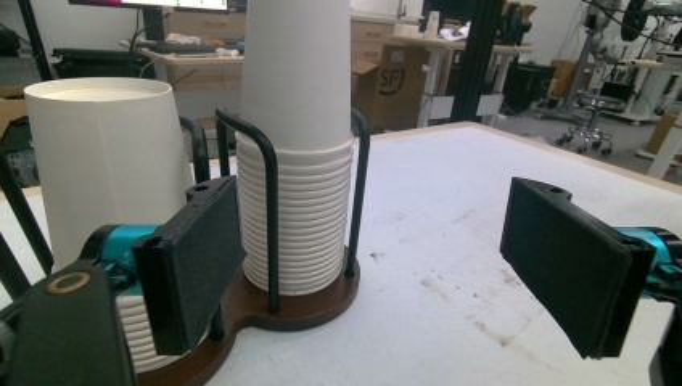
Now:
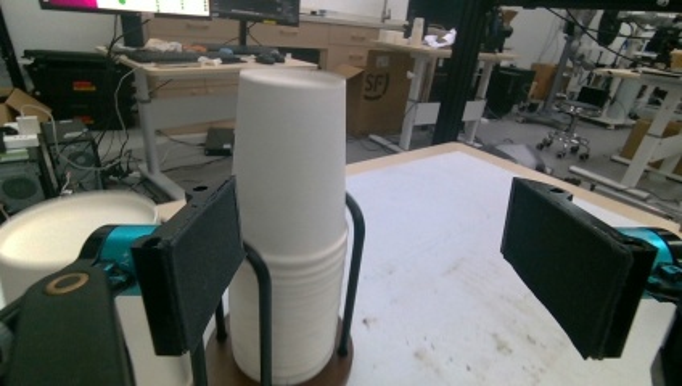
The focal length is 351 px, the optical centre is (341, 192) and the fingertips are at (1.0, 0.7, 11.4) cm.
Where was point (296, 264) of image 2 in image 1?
[302, 159]
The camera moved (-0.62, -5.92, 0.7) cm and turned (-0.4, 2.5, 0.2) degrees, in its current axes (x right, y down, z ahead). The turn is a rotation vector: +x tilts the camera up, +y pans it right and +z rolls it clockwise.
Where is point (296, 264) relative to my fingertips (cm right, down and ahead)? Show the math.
In image 1: (302, 159)
Lens distortion: small
With the camera's turn undone = (302, 159) rotated by (0.4, -2.5, -0.2) degrees = (286, 156)
Disparity in y = 156 - 264 = -108 px
Pixels from centre = 156 - 192 = -36 px
Depth = (focal length * move down - pixels from centre * move ahead) / disparity = (351 * (-5.92) - (-36) * 0.7) / (-108) = (-2077.92 - (-25.2)) / (-108) = -2052.72 / (-108) = 19.0 cm
Right of the camera = (x - centre x) * depth / focal length = (296 - 341) * 19.0 / 351 = -2.4 cm
Down from the camera = (y - centre y) * depth / focal length = (264 - 192) * 19.0 / 351 = 3.9 cm
Offset = (right, down, depth) - fingertips = (-2.4, 3.9, 19.0) - (1.0, 0.7, 11.4) = (-3.4, 3.2, 7.6) cm
Would the fingertips close on that exact spot? no
